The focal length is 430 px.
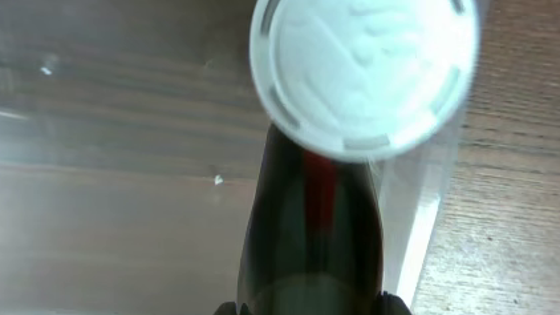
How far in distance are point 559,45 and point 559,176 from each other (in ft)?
0.22

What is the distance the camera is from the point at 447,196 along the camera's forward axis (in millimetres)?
227

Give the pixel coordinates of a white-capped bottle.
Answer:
(365, 44)

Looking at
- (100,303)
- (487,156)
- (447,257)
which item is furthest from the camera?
(100,303)

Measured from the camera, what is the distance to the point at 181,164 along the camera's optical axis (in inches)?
8.94

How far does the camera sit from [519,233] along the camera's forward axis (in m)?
0.23

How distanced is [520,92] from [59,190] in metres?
0.24

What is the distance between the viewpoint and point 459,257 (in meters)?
0.24

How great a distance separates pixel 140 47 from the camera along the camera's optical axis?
0.677ft

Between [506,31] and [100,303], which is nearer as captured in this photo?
[506,31]

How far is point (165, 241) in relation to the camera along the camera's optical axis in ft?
0.80

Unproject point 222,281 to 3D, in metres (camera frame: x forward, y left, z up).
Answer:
(0.253, 0.034, -0.073)

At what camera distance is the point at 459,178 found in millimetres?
223

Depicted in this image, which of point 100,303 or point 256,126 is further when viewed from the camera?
point 100,303

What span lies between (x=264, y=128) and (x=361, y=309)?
147 millimetres

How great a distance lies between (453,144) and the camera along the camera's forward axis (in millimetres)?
216

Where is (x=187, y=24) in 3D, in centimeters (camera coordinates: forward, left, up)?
(20.2, 4.3, 6.1)

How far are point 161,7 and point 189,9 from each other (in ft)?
0.04
